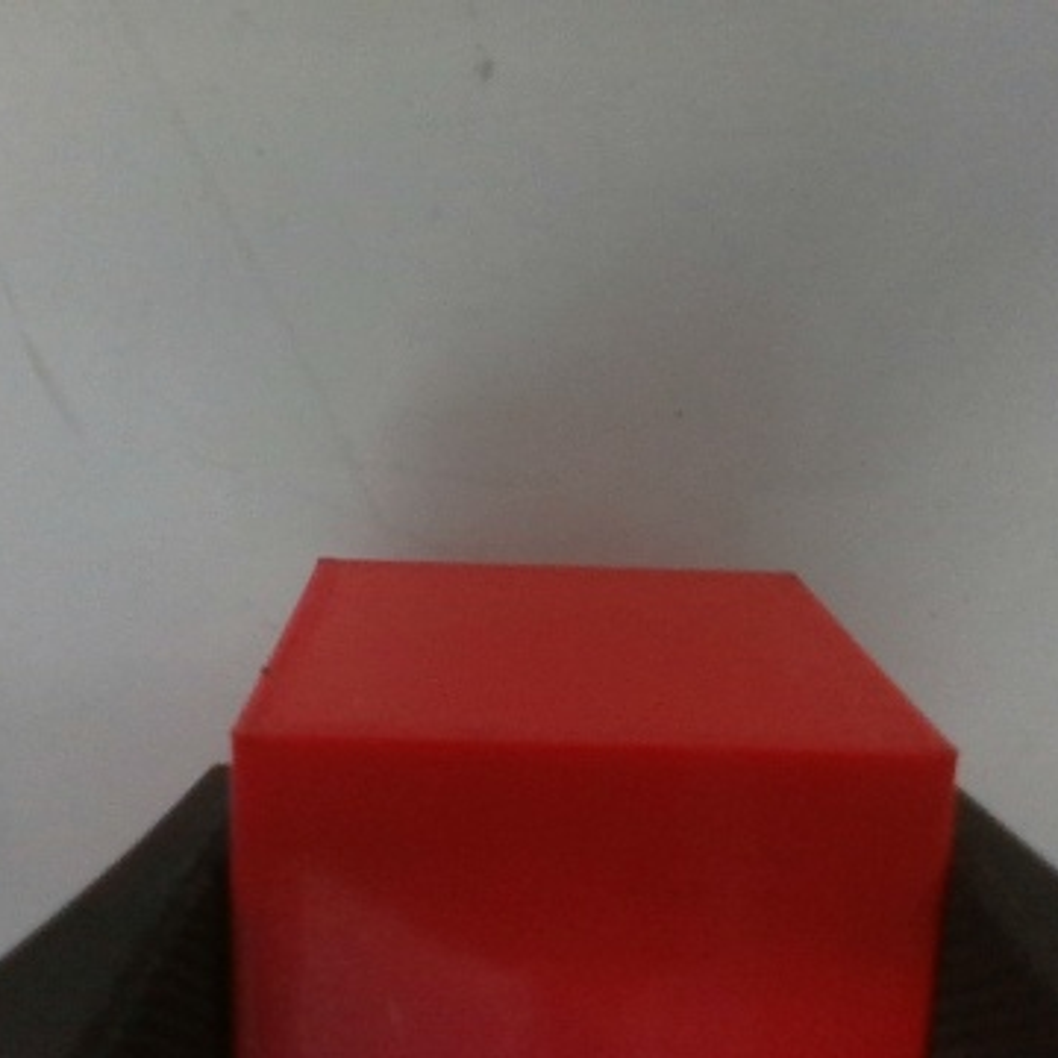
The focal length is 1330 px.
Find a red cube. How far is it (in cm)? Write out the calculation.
Location: (592, 780)
Edges: (233, 809), (953, 809)
Apparent span = 953 - 233 = 720 px
Actual span: about 5.2 cm
Depth = focal length * actual span / apparent span = 1330 * 5.2 / 720 = 9.6 cm
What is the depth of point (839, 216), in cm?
14.9
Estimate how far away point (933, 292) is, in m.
0.15
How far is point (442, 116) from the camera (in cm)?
14.4
